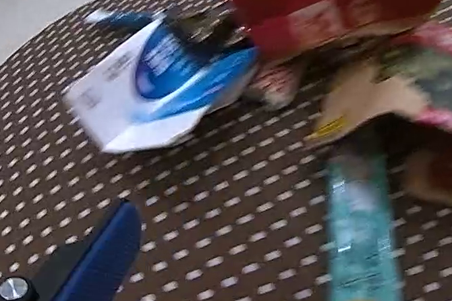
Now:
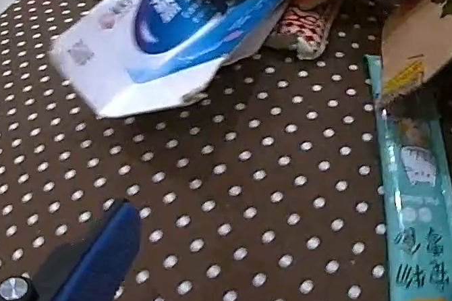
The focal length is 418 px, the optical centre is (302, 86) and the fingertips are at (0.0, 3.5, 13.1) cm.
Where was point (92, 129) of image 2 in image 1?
[97, 160]
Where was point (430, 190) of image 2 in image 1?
[367, 217]
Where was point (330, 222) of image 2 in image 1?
[287, 239]
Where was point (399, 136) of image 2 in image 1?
[345, 173]
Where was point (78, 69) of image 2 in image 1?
[88, 111]
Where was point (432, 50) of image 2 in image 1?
[351, 115]
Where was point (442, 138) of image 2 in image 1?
[385, 173]
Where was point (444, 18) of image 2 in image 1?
[371, 84]
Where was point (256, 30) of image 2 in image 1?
[234, 83]
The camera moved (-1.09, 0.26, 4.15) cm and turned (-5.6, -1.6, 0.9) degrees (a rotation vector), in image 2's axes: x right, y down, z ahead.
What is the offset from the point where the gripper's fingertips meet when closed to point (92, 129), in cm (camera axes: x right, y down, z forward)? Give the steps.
Same point in image 1: (97, 160)
Lens distortion: too large to triangulate
Depth by eye ≈ 17.4 cm
Right of the camera ≈ -9.6 cm
Down from the camera ≈ 2.0 cm
Offset = (right, down, depth) - fingertips = (-9.6, 2.0, 17.4) - (0.0, 3.5, 13.1) = (-9.6, -1.5, 4.3) cm
Between the fingers? no
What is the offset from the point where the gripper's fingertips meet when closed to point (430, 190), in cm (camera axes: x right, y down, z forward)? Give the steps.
Same point in image 1: (367, 217)
Lens distortion: large, but it mostly cancels out here
With the camera's turn undone = (367, 217) rotated by (5.6, 1.6, -0.9) degrees = (379, 173)
Disparity in x = 379 - 430 = -51 px
Pixels from centre = 379 - 302 = 77 px
Depth = (focal length × move right - pixels from centre × move ahead) / disparity = (418 × (-1.09) - 77 × 4.15) / (-51) = (-455.62 - 319.55) / (-51) = -775.17 / (-51) = 15.2 cm
Right of the camera ≈ 4.9 cm
Down from the camera ≈ 4.0 cm
Offset = (right, down, depth) - fingertips = (4.9, 4.0, 15.2) - (0.0, 3.5, 13.1) = (4.9, 0.5, 2.1) cm
Between the fingers? no
